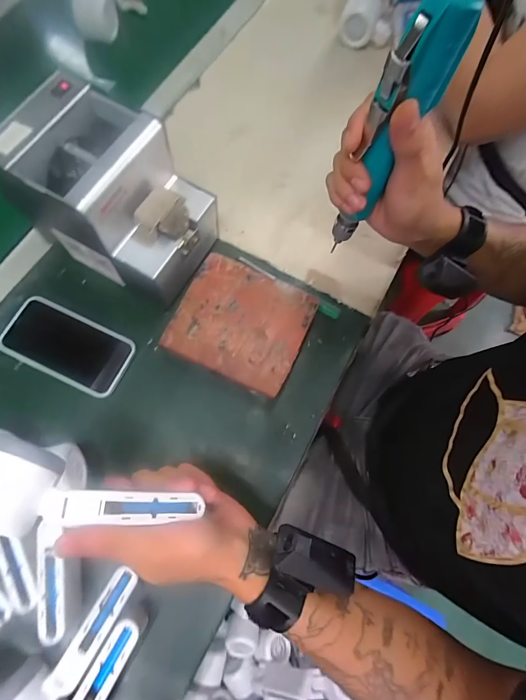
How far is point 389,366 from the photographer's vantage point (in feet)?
1.871

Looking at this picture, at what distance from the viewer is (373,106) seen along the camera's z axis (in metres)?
0.257

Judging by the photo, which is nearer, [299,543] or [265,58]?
[299,543]

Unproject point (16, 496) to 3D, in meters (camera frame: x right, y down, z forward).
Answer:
(-0.161, 0.096, 0.220)

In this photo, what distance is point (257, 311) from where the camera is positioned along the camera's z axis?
1.287 ft

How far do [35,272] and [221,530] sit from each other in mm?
375

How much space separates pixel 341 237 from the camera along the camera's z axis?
0.365m

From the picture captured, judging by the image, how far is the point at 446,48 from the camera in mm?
220

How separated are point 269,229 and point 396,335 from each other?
294 millimetres

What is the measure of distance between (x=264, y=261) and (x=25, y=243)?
12.36 inches

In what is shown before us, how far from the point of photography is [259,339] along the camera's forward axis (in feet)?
1.256

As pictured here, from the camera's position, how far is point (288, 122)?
0.682 metres

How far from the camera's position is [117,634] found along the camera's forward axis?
0.975ft

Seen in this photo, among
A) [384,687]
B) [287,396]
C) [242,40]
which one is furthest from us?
[242,40]

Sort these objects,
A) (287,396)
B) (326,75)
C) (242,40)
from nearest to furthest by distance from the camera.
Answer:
(287,396) < (242,40) < (326,75)

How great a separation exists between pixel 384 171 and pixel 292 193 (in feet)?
0.696

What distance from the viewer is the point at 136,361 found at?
15.67 inches

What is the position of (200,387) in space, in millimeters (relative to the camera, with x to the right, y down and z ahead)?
(-74, 45, 401)

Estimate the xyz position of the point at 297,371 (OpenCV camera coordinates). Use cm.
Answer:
(4.2, 2.8, 42.1)

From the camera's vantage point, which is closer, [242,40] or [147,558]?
[147,558]

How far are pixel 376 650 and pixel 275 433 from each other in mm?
204

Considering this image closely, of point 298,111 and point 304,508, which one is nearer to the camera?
point 304,508

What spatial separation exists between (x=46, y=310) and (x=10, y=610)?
11.82 inches
